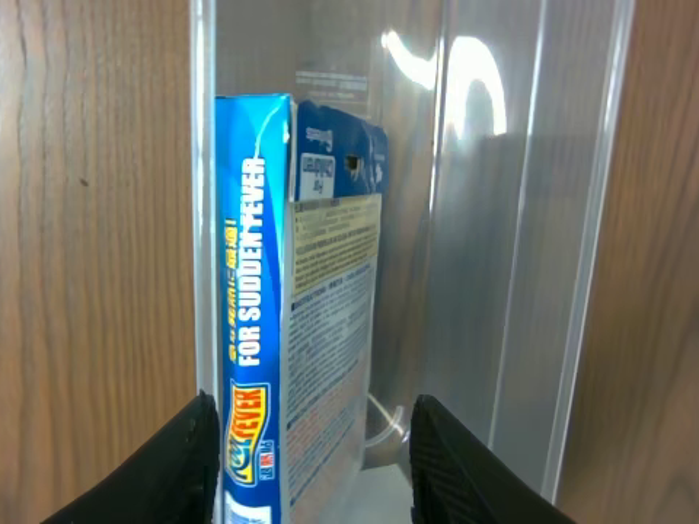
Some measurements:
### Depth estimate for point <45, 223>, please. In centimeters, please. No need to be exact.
20 centimeters.

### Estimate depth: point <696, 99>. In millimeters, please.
295 millimeters.

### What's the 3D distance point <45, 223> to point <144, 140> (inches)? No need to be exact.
2 inches.

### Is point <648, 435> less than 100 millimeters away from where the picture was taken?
Nope.

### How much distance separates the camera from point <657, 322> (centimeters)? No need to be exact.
32 centimeters.

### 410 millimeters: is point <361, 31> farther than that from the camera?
Nope.

